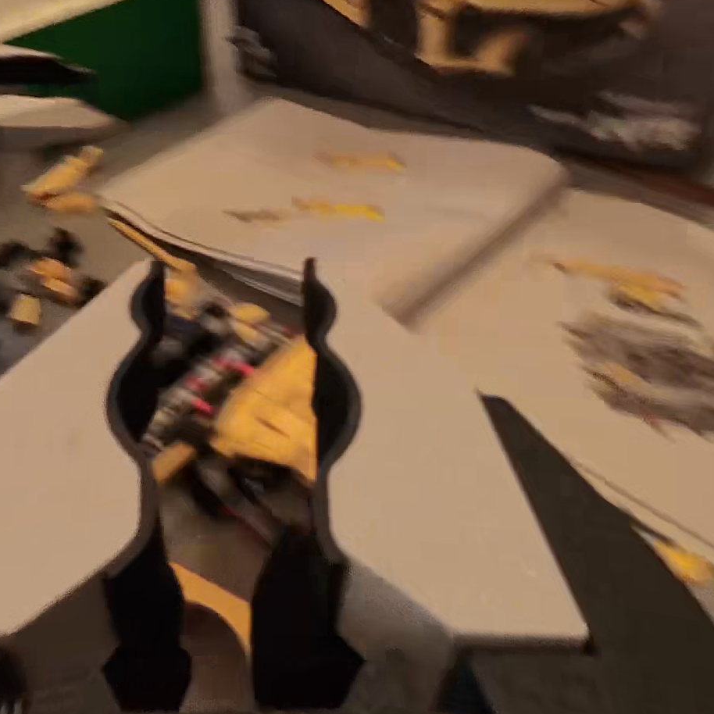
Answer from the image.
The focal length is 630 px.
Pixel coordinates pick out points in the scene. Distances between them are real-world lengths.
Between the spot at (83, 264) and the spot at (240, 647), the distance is 0.271 metres.
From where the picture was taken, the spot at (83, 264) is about 0.390 metres away.
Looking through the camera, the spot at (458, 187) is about 0.412 metres away.
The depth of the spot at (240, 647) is 0.230 metres.
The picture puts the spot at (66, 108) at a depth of 0.275 metres.
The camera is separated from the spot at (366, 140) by 0.478 metres.
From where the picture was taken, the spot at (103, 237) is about 0.410 metres away.
